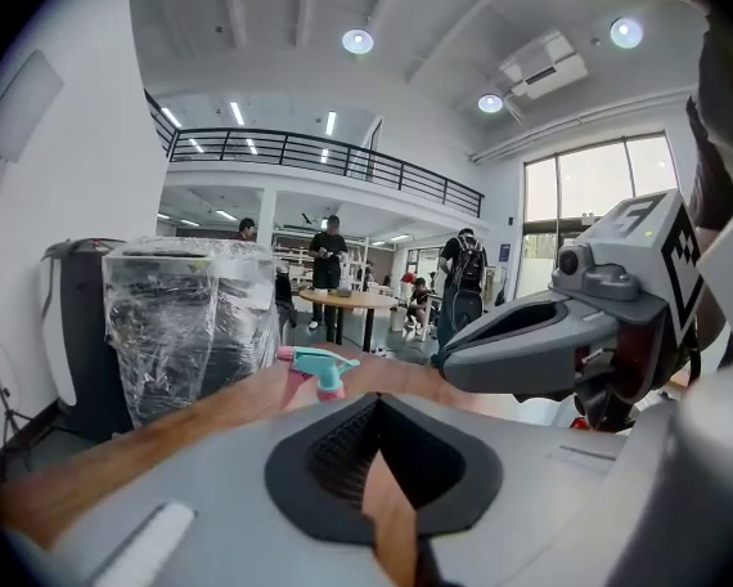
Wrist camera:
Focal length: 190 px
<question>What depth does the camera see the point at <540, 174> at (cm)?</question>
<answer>That's 317.7 cm.</answer>
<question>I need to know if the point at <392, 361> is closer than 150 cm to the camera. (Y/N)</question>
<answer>Y.</answer>
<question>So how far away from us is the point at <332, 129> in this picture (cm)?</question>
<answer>382.4 cm, roughly.</answer>
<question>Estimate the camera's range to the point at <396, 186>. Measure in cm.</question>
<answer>Looks like 398.1 cm.</answer>
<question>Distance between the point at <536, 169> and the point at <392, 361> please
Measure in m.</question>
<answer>That's roughly 5.780 m.</answer>
